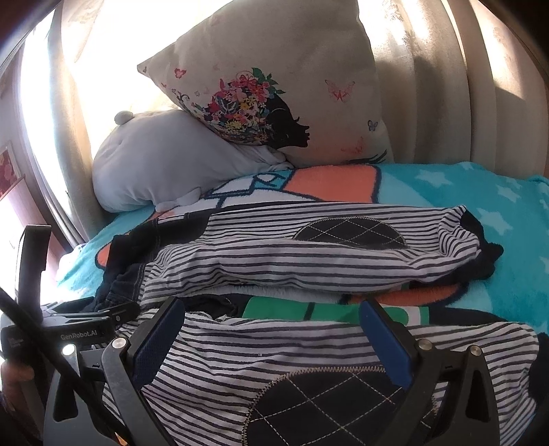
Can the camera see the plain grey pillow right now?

Yes.

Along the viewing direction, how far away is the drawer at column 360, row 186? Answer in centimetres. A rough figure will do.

I can't spot any drawer.

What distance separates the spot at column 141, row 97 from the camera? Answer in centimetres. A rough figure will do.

33 cm.

